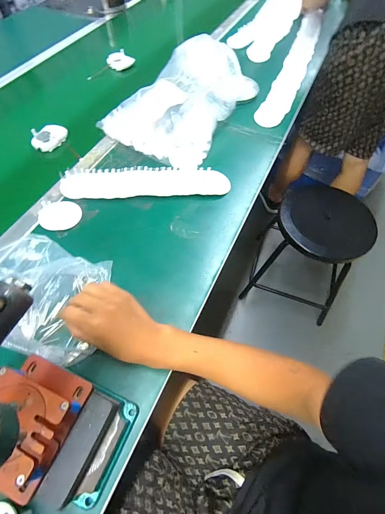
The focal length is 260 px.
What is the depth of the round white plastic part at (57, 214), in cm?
48.9
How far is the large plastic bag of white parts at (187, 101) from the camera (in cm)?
60.4
